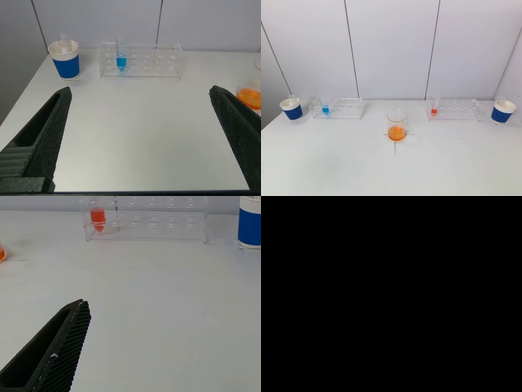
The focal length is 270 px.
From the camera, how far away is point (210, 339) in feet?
0.967

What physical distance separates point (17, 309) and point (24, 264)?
129mm

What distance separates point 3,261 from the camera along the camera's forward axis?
491 millimetres

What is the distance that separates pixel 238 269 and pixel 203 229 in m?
0.142

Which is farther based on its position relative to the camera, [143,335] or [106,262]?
[106,262]

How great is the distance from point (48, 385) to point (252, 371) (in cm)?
22.7

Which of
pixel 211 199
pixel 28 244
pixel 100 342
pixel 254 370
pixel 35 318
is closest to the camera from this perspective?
pixel 254 370

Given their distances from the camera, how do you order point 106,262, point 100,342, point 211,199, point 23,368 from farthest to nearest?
point 211,199
point 106,262
point 100,342
point 23,368

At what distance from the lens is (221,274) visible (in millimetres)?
413

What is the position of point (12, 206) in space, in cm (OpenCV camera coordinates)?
(-29.0, -21.8, 74.3)

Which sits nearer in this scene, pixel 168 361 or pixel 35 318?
pixel 168 361

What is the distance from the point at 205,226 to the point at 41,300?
336 millimetres

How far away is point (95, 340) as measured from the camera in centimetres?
31.1

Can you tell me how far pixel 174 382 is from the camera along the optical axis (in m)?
0.251

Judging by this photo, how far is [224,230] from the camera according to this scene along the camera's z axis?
56.3 cm

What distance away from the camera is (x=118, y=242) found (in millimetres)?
533

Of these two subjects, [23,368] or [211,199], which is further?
[211,199]

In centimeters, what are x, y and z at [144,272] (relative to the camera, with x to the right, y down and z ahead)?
(2.4, -3.3, 43.0)

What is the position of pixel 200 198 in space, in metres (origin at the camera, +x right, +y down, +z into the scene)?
(0.173, -0.232, 0.655)

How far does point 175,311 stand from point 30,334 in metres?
0.176

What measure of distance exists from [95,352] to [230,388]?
145 mm

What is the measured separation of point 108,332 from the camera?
32.0 centimetres

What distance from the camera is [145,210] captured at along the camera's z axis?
69.0 cm
